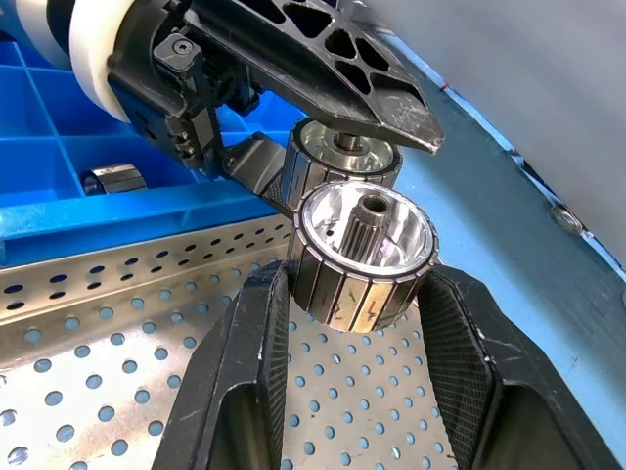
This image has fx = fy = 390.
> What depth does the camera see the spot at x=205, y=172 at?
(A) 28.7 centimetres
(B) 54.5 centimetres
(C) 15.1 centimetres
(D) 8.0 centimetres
(C)
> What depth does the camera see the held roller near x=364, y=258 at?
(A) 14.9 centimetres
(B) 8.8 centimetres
(B)
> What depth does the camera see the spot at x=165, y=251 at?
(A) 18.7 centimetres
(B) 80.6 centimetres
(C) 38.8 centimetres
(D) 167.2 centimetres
(A)
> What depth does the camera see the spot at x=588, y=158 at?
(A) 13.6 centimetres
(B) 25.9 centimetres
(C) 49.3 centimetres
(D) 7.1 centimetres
(C)
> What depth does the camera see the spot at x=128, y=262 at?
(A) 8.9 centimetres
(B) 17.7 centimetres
(B)
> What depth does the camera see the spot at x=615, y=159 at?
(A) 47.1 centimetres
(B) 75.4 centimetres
(A)
